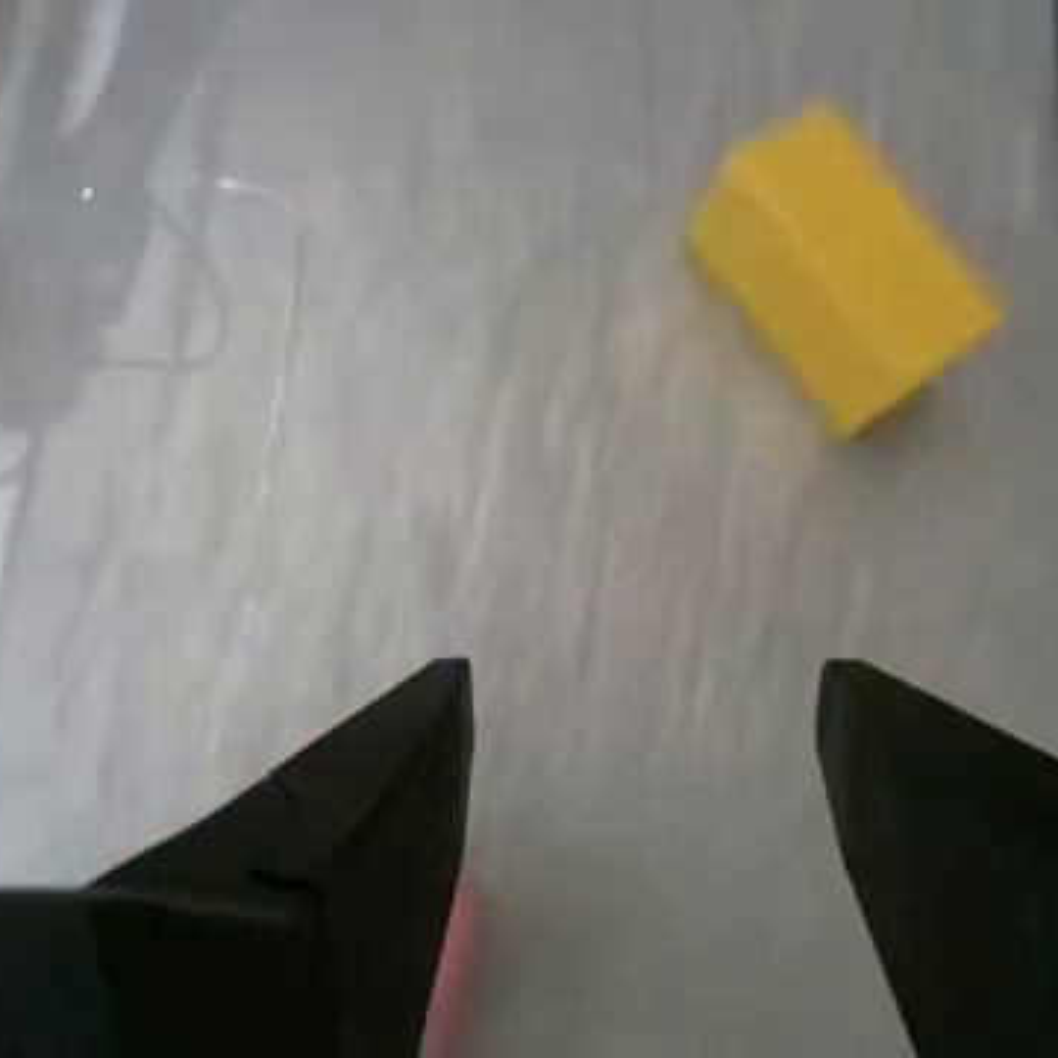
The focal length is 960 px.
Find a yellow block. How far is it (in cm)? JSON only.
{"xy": [844, 268], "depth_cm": 18.9}
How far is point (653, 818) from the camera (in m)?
0.186
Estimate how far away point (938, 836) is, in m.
0.075
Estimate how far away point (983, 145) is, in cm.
24.7
